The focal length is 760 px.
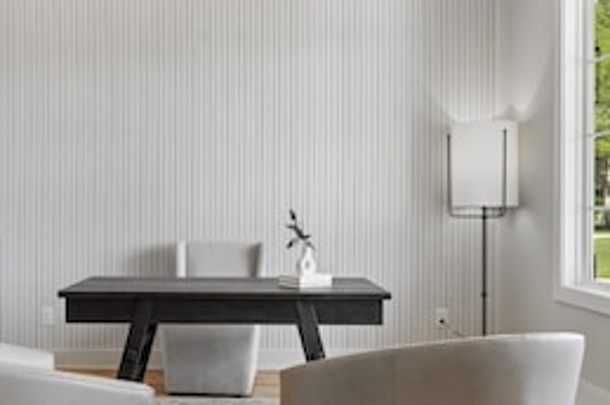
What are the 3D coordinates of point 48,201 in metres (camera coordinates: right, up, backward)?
(-1.59, 0.01, -4.53)

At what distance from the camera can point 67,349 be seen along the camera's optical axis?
14.9 ft

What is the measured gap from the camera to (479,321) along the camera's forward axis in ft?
15.7

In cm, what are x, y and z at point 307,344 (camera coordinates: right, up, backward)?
(0, -58, -306)

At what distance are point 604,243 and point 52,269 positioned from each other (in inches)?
122

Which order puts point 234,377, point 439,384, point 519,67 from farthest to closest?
point 519,67 → point 234,377 → point 439,384

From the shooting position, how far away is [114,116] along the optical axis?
180 inches

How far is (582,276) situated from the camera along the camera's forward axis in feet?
13.1

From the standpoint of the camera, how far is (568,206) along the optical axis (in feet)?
13.2

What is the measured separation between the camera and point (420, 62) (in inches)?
188

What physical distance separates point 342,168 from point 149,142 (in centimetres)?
120

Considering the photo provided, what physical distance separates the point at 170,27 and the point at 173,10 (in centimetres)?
10

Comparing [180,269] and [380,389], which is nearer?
[380,389]

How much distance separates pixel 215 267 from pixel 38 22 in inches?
74.2

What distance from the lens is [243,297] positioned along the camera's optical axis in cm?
298

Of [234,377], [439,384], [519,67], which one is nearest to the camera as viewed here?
[439,384]

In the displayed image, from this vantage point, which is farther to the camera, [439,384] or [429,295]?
[429,295]

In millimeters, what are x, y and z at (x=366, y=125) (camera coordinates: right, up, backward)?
(362, 472, -4737)

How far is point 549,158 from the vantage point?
4.16 m

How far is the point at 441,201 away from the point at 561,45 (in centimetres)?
119

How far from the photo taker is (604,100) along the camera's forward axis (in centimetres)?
388

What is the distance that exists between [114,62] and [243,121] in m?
0.88
